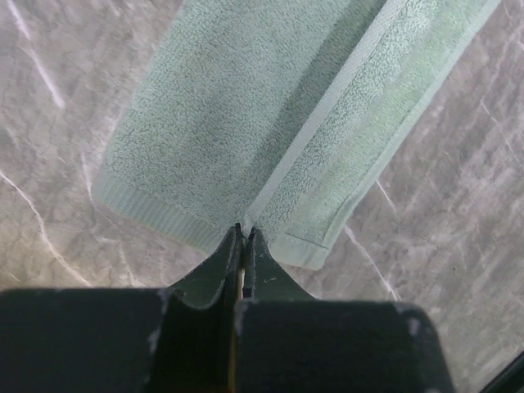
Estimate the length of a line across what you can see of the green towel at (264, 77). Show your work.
True span ≈ 13.0 cm
Edge pixels: (176, 18), (388, 161)
Span in pixels = √((388 - 176)² + (161 - 18)²) = 256 px
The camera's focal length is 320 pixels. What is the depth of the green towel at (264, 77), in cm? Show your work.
Depth = focal length × true span / span in pixels = 320 × 13.0 / 256 = 16.2 cm
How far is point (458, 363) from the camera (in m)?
0.251
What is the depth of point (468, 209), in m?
0.201
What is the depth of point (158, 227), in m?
0.172
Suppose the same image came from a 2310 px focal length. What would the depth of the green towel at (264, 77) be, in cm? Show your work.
Depth = focal length × true span / span in pixels = 2310 × 13.0 / 256 = 117.3 cm
